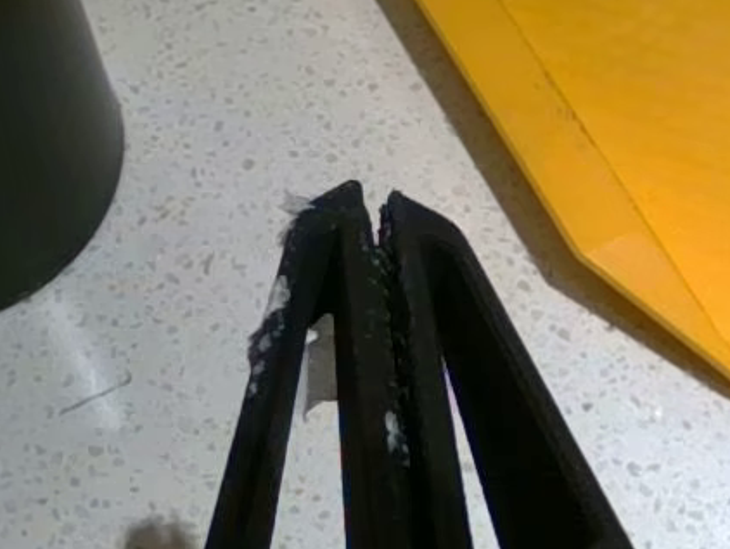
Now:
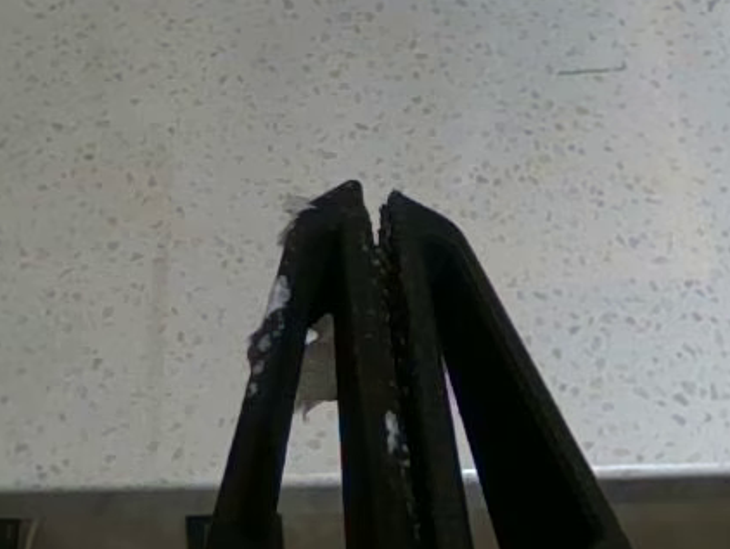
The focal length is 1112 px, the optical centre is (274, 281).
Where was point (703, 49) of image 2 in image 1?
[209, 324]
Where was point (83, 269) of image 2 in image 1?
out of view
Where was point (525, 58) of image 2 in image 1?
[19, 407]
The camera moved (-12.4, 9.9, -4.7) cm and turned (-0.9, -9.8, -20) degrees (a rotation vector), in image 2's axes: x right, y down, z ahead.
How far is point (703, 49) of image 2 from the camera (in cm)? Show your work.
Same point in image 1: (209, 324)
Lens distortion: small
Corrected for the turn = (209, 324) rotated by (0.9, 9.8, 20) degrees = (388, 315)
Parallax in x = 388 − 703 = -315 px
Pixels from centre = 388 − 274 = 114 px
Depth = (focal length × move right − pixels from centre × move ahead) / parallax = (1112 × (-12.4) − 114 × (-4.7)) / (-315) = (-13788.8 − (-535.8)) / (-315) = -13253 / (-315) = 42.1 cm
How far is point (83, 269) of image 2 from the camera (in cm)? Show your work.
Same point in image 1: out of view, so can't triangulate
Depth by eye ≈ 38.2 cm
